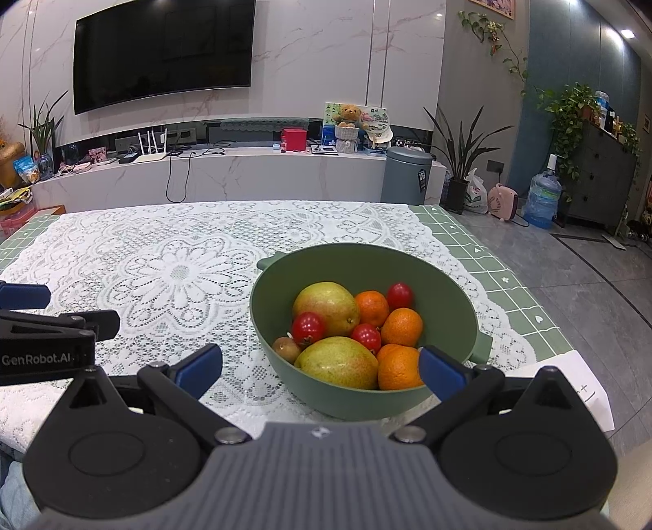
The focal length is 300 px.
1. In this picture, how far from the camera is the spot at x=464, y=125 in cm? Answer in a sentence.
Along the camera's viewing axis, the spot at x=464, y=125 is 178 cm out.
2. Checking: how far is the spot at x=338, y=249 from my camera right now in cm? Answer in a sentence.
From the lens, the spot at x=338, y=249 is about 33 cm away.
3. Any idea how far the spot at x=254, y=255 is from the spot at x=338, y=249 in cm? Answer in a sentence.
The real-world distance between the spot at x=254, y=255 and the spot at x=338, y=249 is approximately 18 cm.
